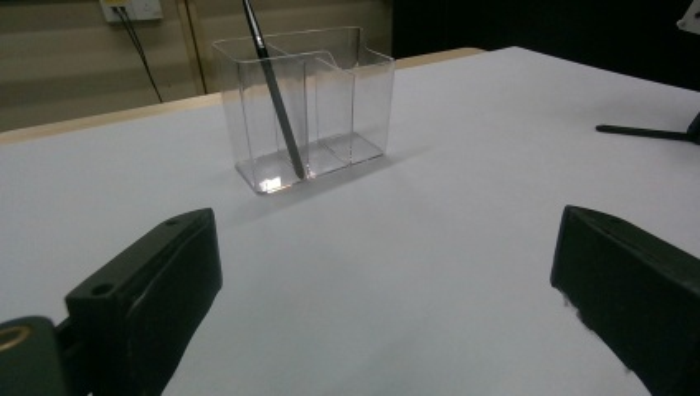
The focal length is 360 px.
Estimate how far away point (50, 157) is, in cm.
31.3
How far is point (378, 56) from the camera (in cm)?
29.5
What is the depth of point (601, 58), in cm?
98.1
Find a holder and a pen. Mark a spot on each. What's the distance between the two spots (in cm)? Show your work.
Holder: pixel (334, 76), depth: about 25.5 cm
Pen: pixel (258, 42), depth: about 26.2 cm
Offset in the image plane: about 6.3 cm
Depth offset = 26.2 - 25.5 = 0.7 cm
Distance = sqrt(offset in the image plane^2 + depth offset^2) = sqrt(6.3^2 + 0.7^2) = 6.3 cm
